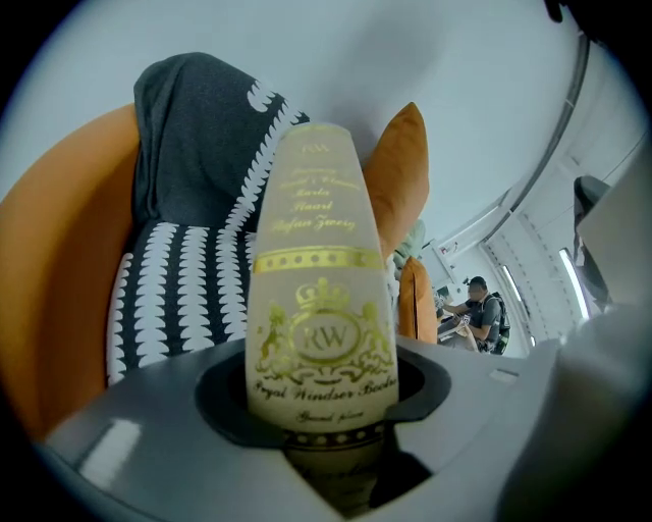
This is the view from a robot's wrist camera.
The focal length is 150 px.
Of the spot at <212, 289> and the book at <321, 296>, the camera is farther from the spot at <212, 289>.
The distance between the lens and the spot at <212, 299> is 21 cm.
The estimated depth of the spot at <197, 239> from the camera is 25 cm.
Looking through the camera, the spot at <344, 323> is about 6 cm away.
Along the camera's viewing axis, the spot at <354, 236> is 8 cm out.
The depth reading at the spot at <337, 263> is 7 cm.
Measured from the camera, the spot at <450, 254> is 157 cm away.
